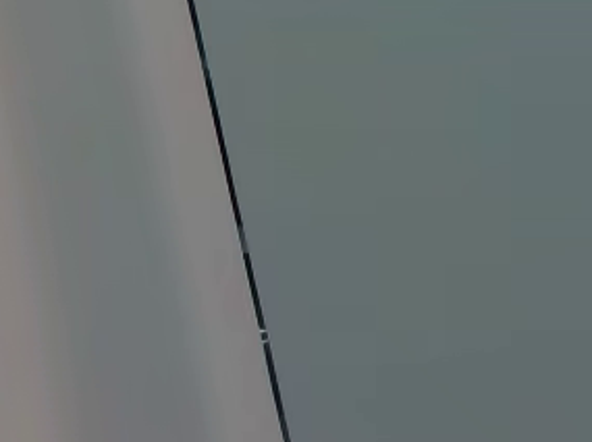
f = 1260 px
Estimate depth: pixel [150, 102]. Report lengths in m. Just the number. 0.710
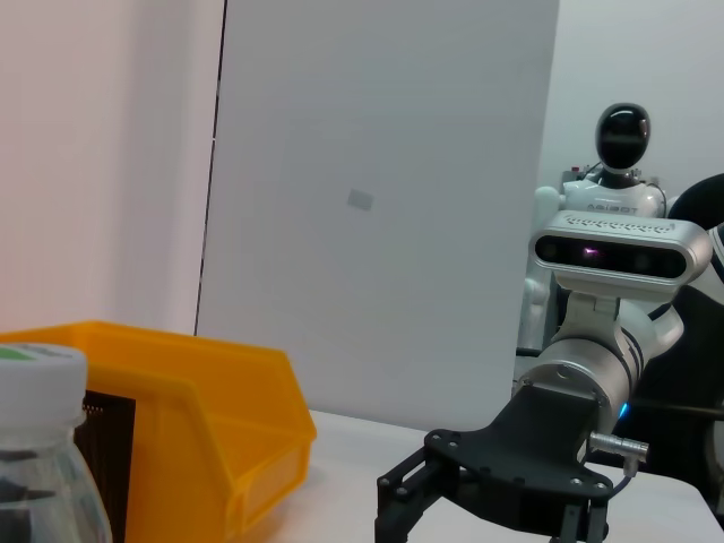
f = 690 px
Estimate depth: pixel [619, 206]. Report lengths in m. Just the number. 2.112
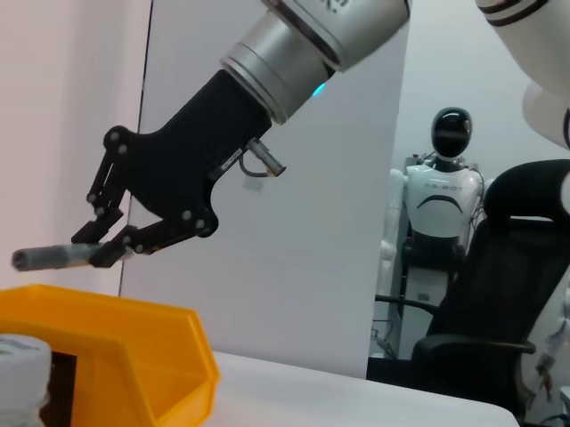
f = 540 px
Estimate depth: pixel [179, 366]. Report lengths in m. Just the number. 0.534
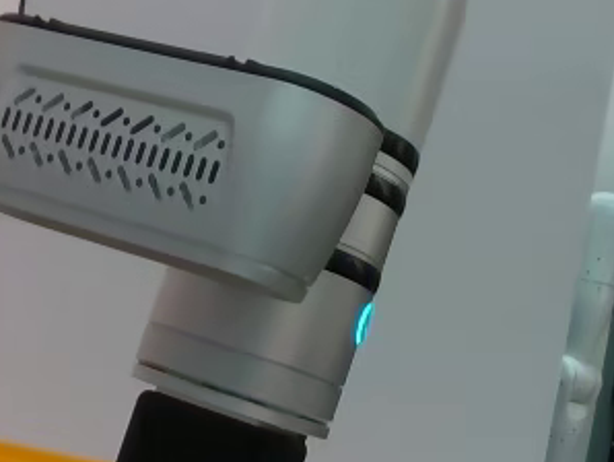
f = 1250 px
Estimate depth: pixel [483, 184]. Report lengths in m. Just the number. 0.805
